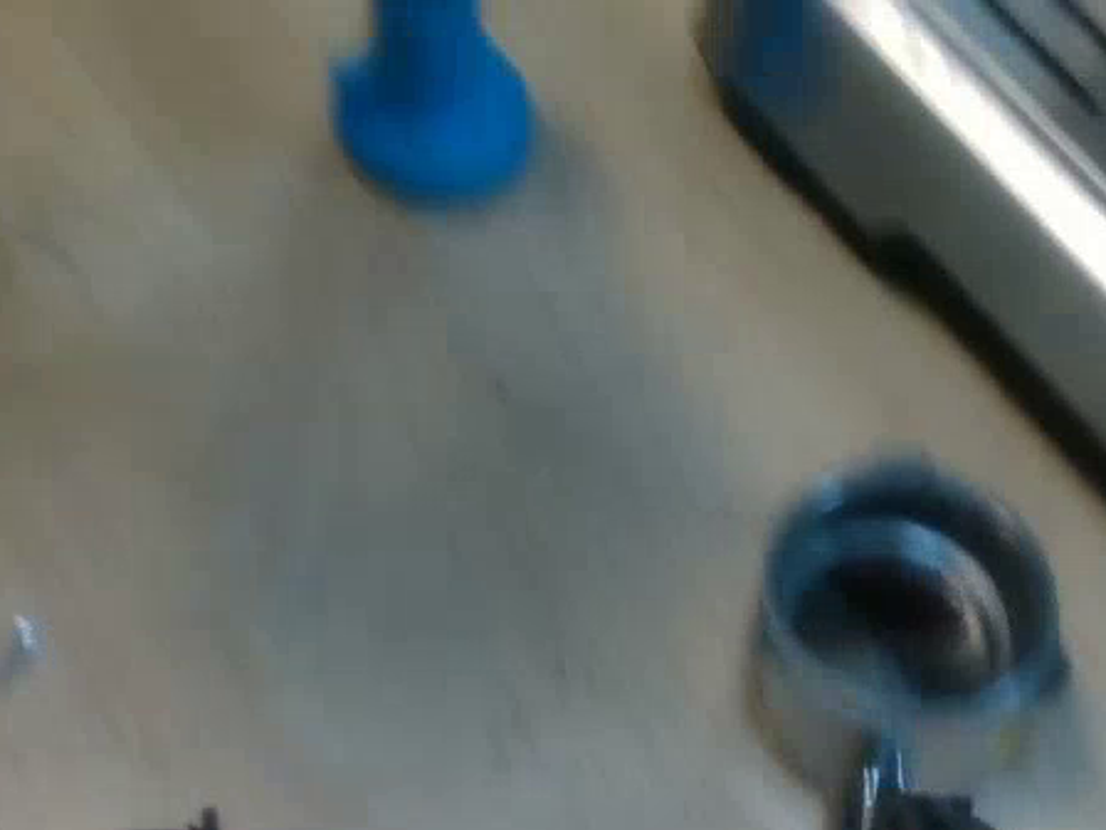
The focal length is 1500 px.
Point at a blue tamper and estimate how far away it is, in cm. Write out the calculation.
Location: (435, 109)
Endpoints: (334, 102), (532, 102)
Apparent span = 532 - 334 = 198 px
True span: about 5.0 cm
Depth = focal length * true span / apparent span = 1500 * 5.0 / 198 = 37.9 cm
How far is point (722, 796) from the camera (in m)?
0.325
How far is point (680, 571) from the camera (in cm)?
34.9
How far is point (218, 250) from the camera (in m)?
0.384
